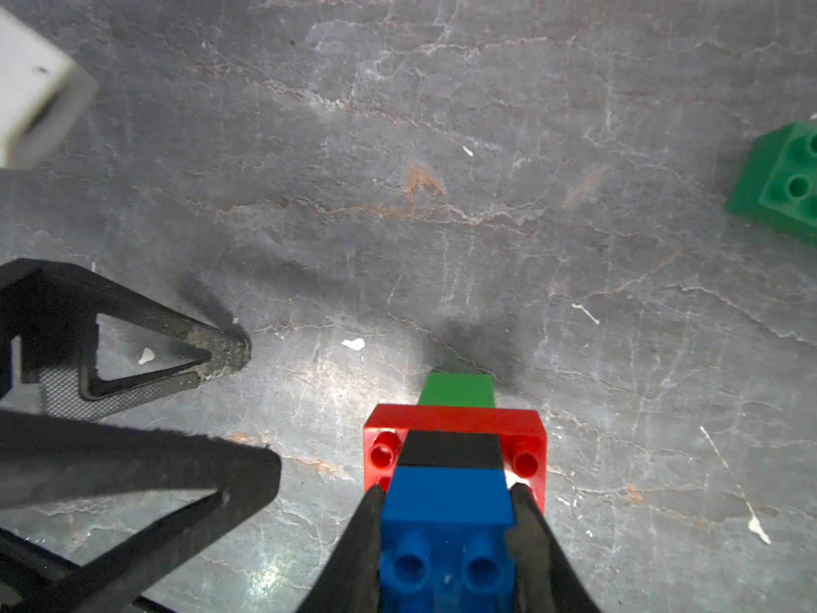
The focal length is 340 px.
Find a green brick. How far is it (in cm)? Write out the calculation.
Location: (451, 390)
Edge pixels: (423, 388), (493, 392)
Size in the image = sqrt((493 - 423)**2 + (392 - 388)**2) = 70 px
Real size ~ 3.1 cm
Distance from the camera = focal length * real size / size in the image = 340 * 3.1 / 70 = 15.1 cm
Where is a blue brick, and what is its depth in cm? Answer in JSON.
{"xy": [447, 514], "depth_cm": 8.0}
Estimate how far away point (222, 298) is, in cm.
17.9
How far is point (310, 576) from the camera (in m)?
0.20
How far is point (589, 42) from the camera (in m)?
0.15
